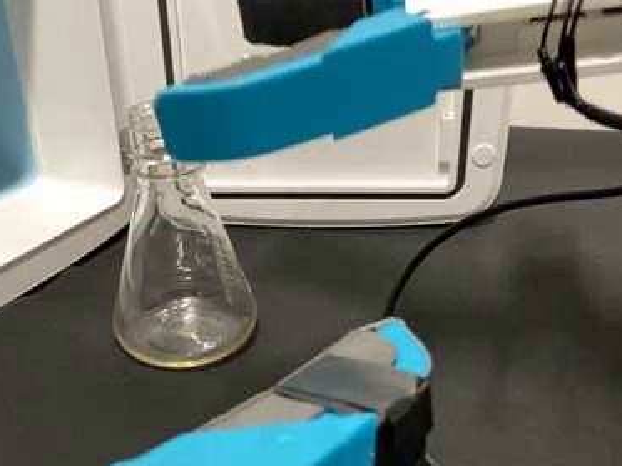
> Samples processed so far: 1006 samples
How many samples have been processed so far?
1006 samples
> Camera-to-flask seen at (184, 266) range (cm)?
38.7
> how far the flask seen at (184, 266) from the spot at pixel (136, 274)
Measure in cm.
2.7
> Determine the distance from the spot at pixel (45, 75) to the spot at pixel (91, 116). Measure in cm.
4.5
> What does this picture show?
A clear conical glass flask stands on a dark surface near white equipment, with blue and grey gripper fingers in the foreground.
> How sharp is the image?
The image is somewhat soft and grainy.
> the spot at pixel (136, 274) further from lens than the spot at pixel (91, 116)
no
